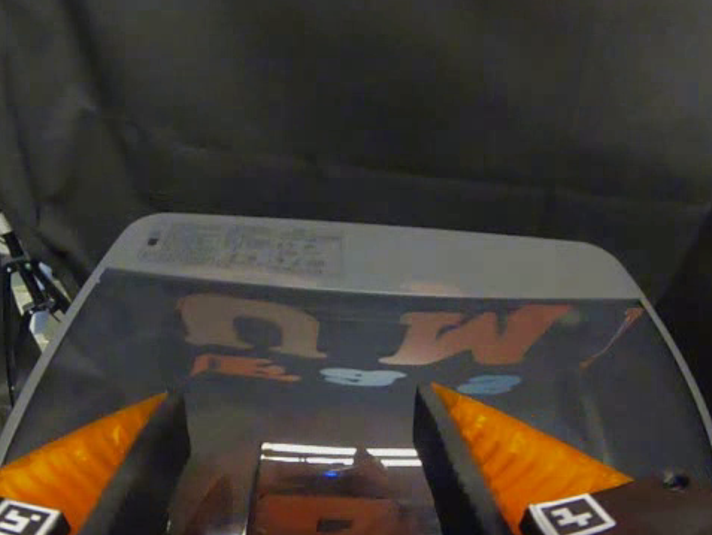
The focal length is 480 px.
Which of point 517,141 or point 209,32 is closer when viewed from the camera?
point 209,32

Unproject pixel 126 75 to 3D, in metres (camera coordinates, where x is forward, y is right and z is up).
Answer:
(0.539, -0.306, 0.287)

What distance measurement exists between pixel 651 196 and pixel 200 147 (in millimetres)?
678

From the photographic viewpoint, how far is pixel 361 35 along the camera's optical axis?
500mm

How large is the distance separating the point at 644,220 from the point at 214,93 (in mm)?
679

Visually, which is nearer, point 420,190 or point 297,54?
point 297,54

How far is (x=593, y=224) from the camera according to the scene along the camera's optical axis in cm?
67.4

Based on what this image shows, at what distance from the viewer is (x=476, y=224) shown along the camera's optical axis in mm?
680

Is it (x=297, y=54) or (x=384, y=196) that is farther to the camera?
(x=384, y=196)

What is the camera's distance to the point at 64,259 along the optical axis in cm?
69.1

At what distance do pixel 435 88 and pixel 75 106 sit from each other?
0.503m

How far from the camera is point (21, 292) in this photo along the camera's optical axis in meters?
0.723

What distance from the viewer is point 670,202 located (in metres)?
0.642

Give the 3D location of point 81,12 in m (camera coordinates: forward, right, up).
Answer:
(0.473, -0.363, 0.377)

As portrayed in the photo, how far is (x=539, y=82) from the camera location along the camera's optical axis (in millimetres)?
529

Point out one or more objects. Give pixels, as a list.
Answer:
- grey top-loading washing machine (235, 250)
- small square black-and-white fiducial marker (18, 522)

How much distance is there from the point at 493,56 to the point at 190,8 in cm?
38.0

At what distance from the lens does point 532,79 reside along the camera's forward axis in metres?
0.527
